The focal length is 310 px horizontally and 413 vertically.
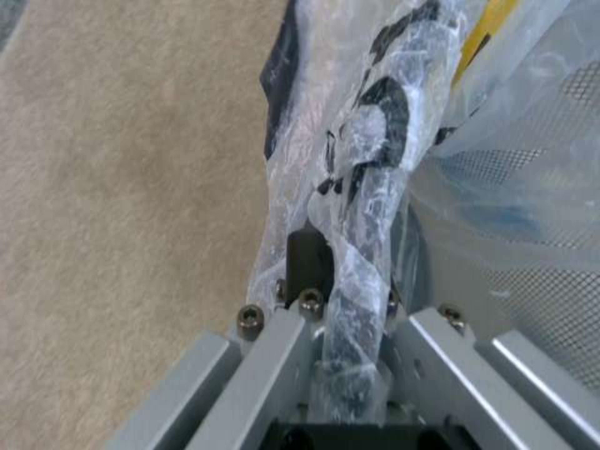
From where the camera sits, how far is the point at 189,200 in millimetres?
391

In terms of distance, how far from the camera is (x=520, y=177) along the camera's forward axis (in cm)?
21.0

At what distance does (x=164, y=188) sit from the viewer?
1.279 feet

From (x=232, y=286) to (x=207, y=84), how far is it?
20.5 cm

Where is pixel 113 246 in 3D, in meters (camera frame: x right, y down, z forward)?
(-0.233, 0.019, 0.379)

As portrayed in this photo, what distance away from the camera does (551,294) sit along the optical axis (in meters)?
0.204

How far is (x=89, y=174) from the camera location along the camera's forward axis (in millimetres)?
384

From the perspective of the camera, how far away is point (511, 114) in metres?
0.189

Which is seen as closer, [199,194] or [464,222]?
[464,222]

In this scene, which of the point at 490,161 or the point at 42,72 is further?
the point at 42,72

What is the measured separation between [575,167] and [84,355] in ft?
1.615

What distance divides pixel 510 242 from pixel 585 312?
53 millimetres

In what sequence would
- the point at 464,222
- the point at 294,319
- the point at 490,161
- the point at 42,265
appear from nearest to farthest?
the point at 294,319 < the point at 490,161 < the point at 464,222 < the point at 42,265

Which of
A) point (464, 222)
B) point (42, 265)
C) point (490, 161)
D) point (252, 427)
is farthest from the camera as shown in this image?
point (42, 265)

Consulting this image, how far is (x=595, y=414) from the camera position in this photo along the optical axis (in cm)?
6.4

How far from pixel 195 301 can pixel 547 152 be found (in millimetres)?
362

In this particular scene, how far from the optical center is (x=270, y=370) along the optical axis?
0.256 feet

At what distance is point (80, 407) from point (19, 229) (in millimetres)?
183

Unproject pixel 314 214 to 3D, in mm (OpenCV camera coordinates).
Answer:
(7, -4, 137)

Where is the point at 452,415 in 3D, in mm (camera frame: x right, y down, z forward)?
(40, 37, 78)

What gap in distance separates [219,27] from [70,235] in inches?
11.01

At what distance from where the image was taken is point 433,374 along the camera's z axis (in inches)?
3.30

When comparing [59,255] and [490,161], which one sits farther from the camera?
[59,255]
